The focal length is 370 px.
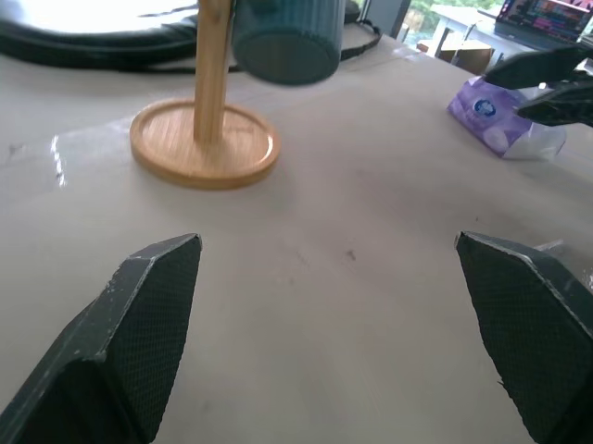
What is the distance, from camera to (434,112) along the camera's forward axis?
0.490 meters

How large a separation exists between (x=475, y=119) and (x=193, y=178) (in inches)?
13.92

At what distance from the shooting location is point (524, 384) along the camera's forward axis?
2.74 inches

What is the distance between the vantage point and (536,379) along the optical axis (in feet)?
0.218

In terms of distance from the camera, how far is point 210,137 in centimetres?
30.0

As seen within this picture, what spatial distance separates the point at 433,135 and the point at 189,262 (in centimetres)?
40.9

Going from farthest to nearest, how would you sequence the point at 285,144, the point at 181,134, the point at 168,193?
the point at 285,144
the point at 181,134
the point at 168,193

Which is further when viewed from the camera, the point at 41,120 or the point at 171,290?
the point at 41,120

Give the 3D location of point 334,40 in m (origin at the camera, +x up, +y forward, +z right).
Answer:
(0.111, 0.220, 0.022)

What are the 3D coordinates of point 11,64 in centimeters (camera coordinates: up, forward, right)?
(15.1, 34.1, -26.9)

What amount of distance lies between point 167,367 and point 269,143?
0.263 metres

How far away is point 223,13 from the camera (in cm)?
23.7

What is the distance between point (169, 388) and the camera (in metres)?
0.077

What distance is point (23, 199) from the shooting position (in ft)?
0.722

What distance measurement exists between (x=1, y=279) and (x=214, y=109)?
0.590ft

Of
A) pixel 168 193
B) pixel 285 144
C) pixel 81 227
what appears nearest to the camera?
pixel 81 227

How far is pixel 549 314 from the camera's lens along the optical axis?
0.064 meters

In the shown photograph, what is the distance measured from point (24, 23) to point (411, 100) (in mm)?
450

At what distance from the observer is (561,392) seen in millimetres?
60

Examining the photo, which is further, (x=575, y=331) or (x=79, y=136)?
(x=79, y=136)

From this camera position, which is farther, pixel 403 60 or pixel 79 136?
pixel 403 60

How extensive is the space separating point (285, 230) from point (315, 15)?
0.136 meters

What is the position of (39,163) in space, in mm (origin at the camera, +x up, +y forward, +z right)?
(41, 247, -176)
